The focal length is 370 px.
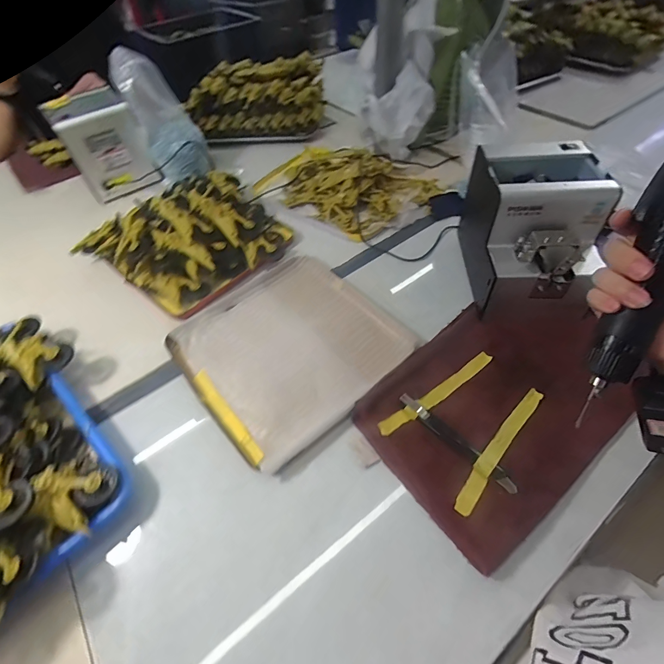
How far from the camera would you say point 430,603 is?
30.7cm

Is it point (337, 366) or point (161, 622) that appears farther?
point (337, 366)

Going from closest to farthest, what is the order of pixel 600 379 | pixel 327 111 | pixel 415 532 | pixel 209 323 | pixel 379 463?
pixel 600 379 < pixel 415 532 < pixel 379 463 < pixel 209 323 < pixel 327 111

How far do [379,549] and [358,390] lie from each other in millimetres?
155

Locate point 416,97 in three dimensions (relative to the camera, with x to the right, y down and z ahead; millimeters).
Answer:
(139, -388, 601)

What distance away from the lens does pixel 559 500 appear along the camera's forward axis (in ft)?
1.108

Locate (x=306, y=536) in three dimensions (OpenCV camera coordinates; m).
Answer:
(-0.023, 0.191, 0.341)

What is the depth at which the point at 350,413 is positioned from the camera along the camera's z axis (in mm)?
399

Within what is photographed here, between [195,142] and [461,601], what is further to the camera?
[195,142]

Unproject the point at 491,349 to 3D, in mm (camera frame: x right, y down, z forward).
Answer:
(190, 21, 435)

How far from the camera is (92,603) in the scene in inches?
12.50

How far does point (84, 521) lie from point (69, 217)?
1.932ft

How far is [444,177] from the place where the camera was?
702 mm

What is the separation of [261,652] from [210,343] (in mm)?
323

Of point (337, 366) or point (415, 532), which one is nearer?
point (415, 532)

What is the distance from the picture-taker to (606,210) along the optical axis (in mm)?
398

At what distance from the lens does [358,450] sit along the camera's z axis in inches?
15.02

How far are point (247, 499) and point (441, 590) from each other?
19.2 cm

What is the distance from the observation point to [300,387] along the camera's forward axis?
0.428m

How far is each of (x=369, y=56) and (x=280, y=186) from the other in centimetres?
25.6

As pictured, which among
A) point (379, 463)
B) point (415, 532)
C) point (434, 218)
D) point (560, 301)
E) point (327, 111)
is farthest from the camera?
point (327, 111)

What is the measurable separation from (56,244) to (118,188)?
0.510 feet

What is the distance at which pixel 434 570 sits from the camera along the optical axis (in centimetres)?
32.0
